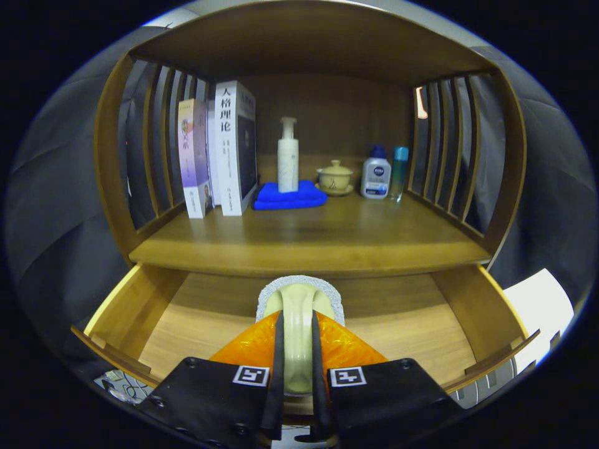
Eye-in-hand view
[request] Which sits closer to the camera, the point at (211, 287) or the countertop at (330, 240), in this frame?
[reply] the countertop at (330, 240)
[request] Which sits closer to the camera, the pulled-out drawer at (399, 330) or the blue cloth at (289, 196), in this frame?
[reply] the pulled-out drawer
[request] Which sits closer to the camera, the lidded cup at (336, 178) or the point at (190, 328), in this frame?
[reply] the point at (190, 328)
